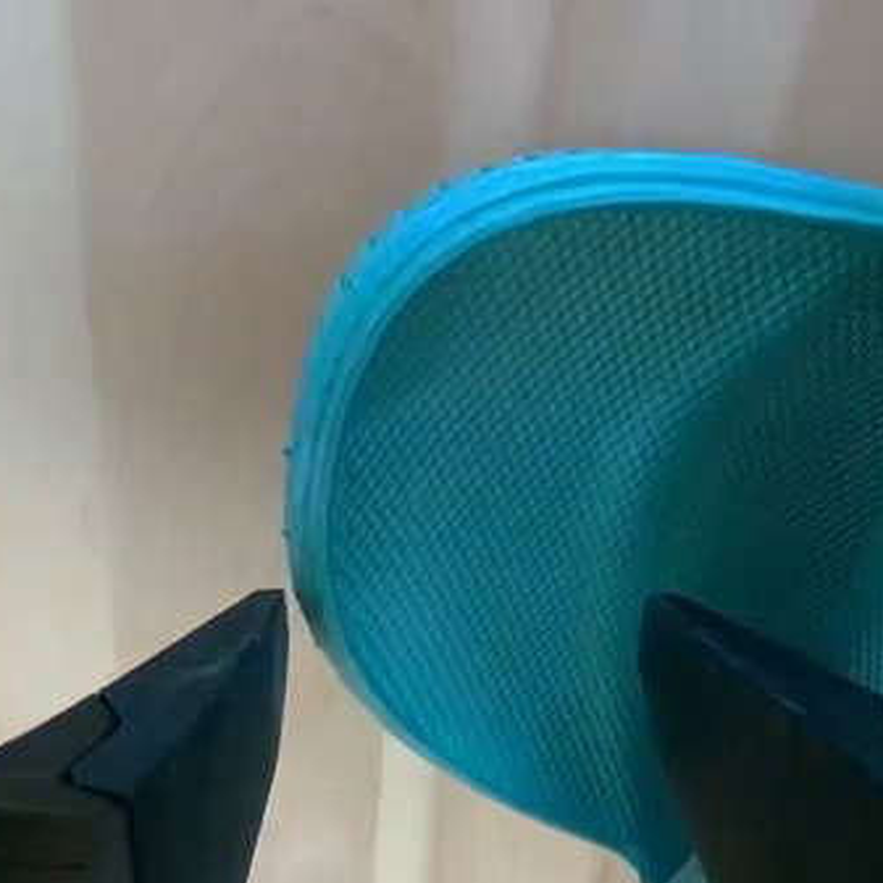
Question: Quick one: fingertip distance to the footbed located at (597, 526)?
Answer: About 2.1 centimetres

